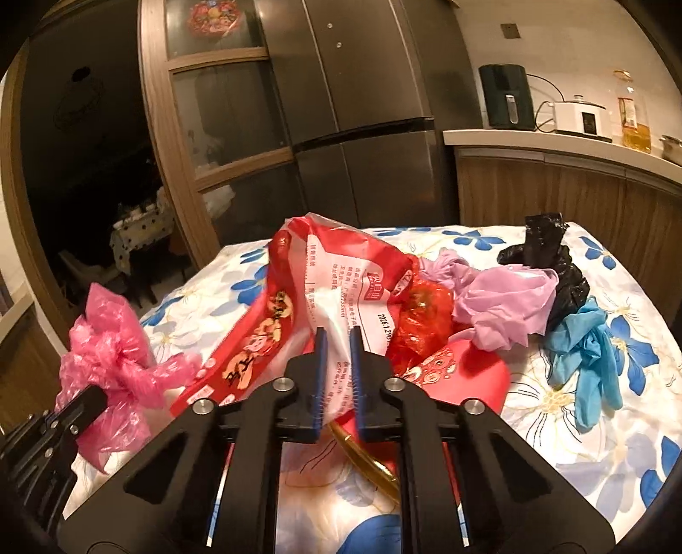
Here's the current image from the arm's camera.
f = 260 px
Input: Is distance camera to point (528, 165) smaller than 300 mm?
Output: No.
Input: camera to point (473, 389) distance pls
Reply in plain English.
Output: Seen from the camera, point (473, 389) lies at a depth of 101 mm.
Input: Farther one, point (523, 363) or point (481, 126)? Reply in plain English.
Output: For point (523, 363) versus point (481, 126), the deeper object is point (481, 126).
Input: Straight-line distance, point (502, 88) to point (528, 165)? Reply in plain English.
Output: Measured point to point, point (502, 88) and point (528, 165) are 437 mm apart.
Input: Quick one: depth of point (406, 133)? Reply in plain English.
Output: The z-distance from the camera to point (406, 133) is 713 mm.
